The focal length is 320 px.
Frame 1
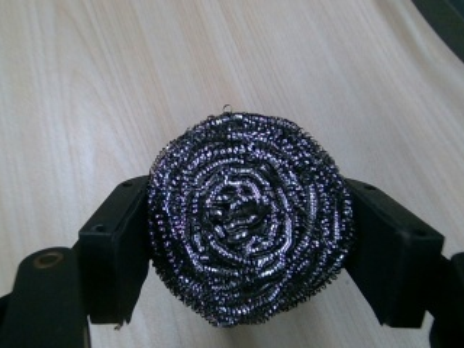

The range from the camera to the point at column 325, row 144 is 0.142 metres.
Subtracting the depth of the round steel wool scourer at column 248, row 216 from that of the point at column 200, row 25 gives 0.085 metres.
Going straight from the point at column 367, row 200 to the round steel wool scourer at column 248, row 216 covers 0.032 metres.
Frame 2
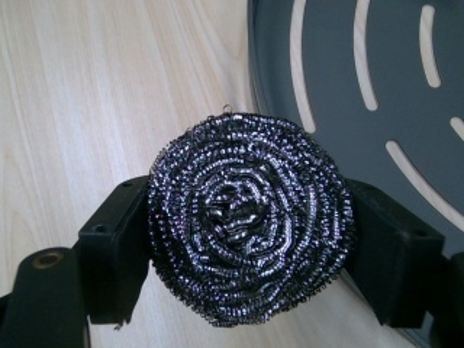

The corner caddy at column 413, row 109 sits 0.195 metres from the camera.
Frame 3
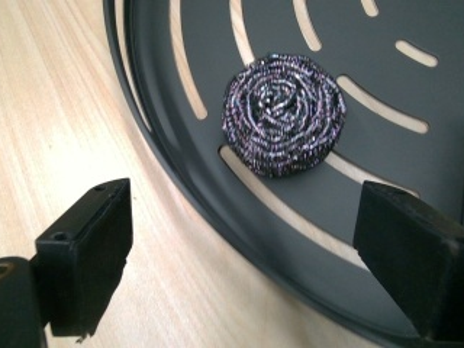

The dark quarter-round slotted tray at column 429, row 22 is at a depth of 0.190 metres.
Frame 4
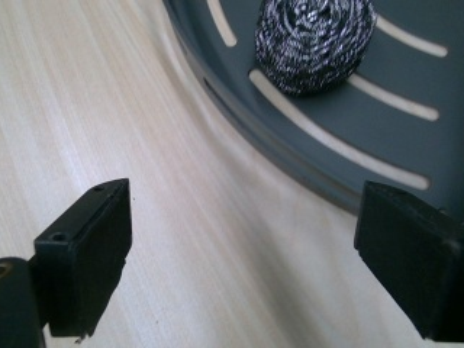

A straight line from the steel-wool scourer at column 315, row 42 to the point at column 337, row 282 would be 0.120 metres long.
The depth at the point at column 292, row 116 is 0.185 metres.
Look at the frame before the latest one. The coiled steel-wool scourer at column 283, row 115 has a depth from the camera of 0.143 metres.
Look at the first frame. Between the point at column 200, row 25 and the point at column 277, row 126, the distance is 0.106 metres.
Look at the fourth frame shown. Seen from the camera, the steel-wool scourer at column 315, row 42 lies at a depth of 0.153 metres.
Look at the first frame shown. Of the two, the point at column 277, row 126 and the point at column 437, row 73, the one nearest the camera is the point at column 277, row 126.
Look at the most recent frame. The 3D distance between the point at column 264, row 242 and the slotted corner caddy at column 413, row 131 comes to 0.103 metres.
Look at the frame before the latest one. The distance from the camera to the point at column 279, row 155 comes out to 0.144 metres.
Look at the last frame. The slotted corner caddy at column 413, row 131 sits 0.179 metres from the camera.
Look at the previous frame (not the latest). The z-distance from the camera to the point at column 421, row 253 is 0.074 metres.
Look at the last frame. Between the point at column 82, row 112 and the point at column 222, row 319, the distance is 0.150 metres.
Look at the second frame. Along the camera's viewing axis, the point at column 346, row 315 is 0.178 metres out.
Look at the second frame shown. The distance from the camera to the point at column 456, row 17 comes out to 0.204 metres.
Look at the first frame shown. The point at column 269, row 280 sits 0.068 metres from the camera.
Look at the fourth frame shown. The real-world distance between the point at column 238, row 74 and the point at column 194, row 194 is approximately 0.078 metres.
